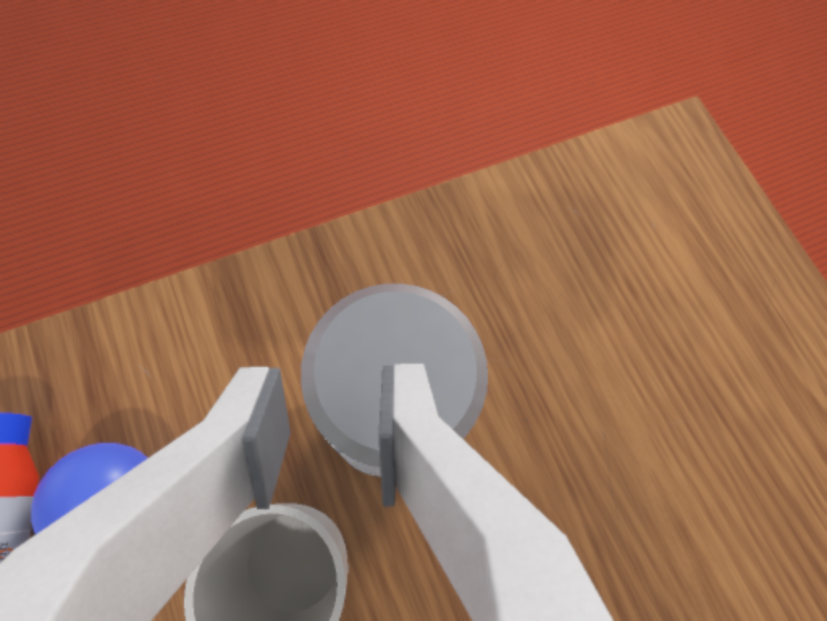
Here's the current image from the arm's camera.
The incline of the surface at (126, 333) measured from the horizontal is 0°.
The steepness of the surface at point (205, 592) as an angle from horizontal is 89°.
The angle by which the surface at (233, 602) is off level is 87°.
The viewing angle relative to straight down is 19°.
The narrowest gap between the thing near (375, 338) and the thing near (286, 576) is 23 mm.
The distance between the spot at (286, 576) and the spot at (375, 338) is 155 mm.
